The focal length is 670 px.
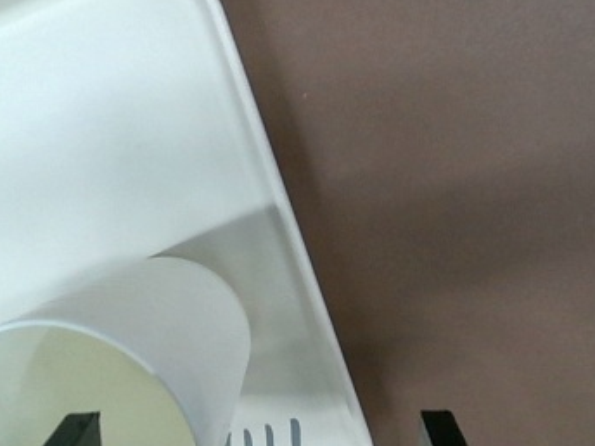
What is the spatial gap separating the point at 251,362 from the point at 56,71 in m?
0.123

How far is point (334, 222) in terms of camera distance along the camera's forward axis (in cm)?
23.0

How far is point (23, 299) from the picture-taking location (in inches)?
10.04

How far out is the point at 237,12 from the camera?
218 mm

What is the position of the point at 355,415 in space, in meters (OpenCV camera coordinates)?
(0.020, 0.068, 0.238)

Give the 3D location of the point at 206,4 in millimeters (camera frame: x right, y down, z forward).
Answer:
(-29, -71, 213)

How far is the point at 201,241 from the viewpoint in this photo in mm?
235

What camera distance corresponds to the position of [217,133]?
0.736ft

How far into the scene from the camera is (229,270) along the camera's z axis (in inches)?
9.30

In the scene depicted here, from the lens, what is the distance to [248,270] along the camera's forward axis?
0.771 ft

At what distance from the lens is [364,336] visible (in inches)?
9.41

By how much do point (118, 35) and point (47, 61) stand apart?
28 millimetres

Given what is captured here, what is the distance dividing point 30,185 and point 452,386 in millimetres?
167

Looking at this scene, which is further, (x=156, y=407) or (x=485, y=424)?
(x=485, y=424)

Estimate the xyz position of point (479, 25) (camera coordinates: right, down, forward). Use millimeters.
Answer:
(57, -62, 205)

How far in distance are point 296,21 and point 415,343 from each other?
11.7 centimetres

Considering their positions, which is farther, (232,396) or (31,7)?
(31,7)

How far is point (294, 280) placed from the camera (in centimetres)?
23.3

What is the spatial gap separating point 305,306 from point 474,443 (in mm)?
79

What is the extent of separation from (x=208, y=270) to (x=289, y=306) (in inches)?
1.22
